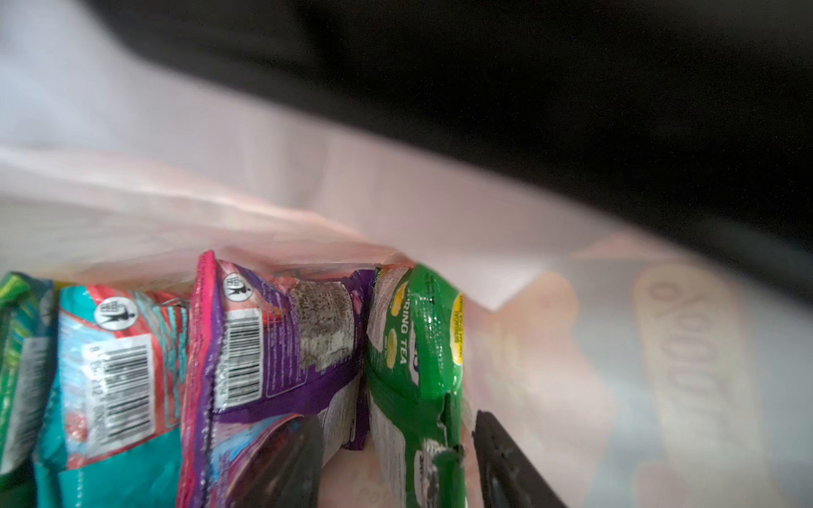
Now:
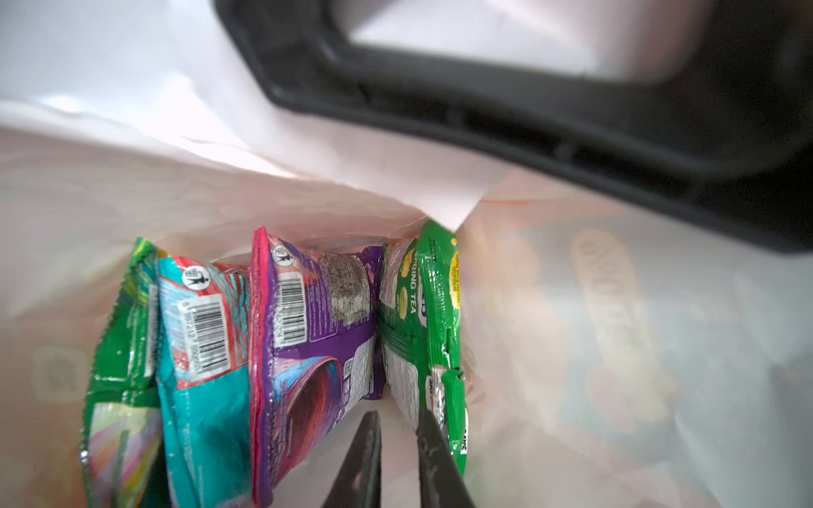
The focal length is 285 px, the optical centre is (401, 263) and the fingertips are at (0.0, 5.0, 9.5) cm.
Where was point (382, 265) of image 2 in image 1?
[372, 293]
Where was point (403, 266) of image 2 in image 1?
[394, 301]
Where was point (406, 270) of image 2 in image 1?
[397, 307]
